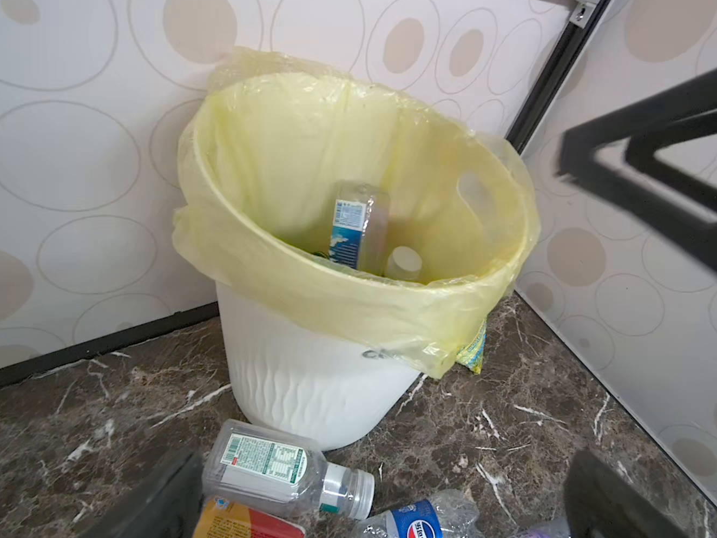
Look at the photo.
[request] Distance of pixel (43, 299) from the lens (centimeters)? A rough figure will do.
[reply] 41
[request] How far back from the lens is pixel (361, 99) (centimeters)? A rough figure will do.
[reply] 38
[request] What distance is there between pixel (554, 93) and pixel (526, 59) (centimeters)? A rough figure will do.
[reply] 9
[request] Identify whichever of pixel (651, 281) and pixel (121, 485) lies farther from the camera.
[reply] pixel (651, 281)
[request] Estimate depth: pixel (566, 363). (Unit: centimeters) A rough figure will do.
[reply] 59
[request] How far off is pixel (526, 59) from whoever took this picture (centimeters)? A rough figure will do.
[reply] 55
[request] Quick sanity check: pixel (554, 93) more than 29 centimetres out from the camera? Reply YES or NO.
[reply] YES
